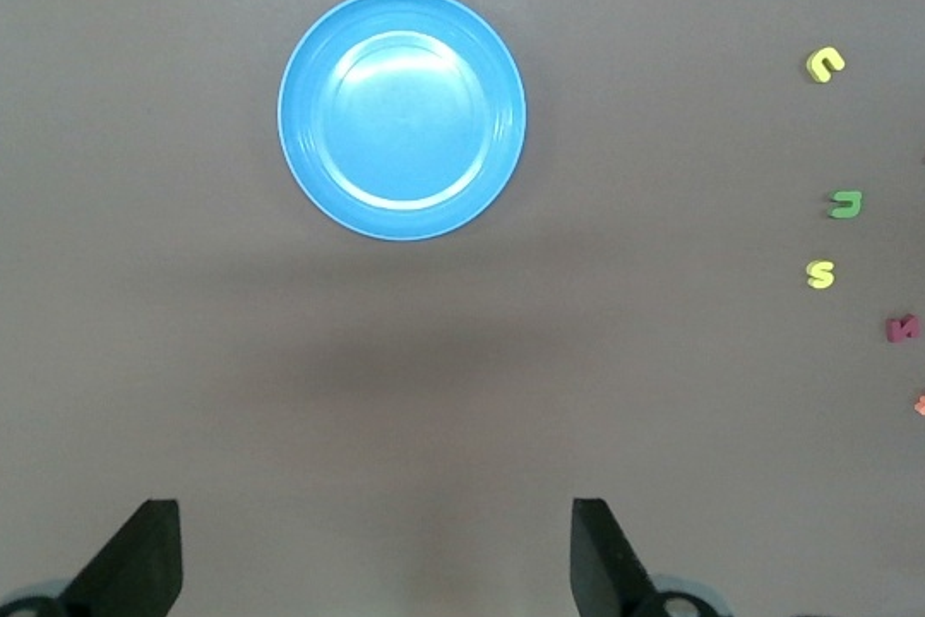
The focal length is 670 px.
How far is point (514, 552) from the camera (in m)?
0.639
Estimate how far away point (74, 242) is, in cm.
56.8
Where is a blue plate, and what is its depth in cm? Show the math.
Position in the image: (401, 101)
Endpoints: (313, 25), (489, 201)
Span in the image = sqrt((489 - 313)^2 + (201 - 25)^2) = 249 px
Actual span ≈ 19.6 cm
Depth = focal length * actual span / span in the image = 670 * 19.6 / 249 = 52.7 cm
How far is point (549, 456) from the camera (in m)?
0.618
